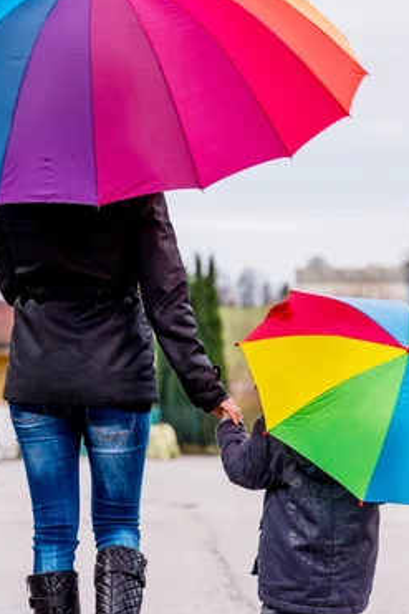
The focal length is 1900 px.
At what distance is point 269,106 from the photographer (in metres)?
5.30

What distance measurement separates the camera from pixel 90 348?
5.28 meters

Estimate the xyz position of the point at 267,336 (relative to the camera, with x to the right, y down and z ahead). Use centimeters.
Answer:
(18, 8, 541)

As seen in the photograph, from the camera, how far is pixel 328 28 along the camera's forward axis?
18.4ft

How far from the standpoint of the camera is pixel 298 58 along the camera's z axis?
5.37m

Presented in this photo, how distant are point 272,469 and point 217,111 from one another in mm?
1018

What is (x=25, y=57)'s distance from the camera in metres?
5.14

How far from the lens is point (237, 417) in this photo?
5.40 m

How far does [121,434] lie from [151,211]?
25.0 inches

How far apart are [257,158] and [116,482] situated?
1000mm

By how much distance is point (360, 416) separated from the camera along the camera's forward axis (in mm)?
5196

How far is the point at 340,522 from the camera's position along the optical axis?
5334 millimetres

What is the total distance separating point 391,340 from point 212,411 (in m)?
0.55

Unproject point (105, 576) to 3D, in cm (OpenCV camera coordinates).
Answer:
(-28, 77, 539)

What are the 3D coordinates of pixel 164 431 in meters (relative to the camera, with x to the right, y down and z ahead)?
(-1.08, 3.38, 51.75)

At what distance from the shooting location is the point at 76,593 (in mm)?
5480

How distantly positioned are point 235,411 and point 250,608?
4247mm

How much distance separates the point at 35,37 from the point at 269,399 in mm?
1179
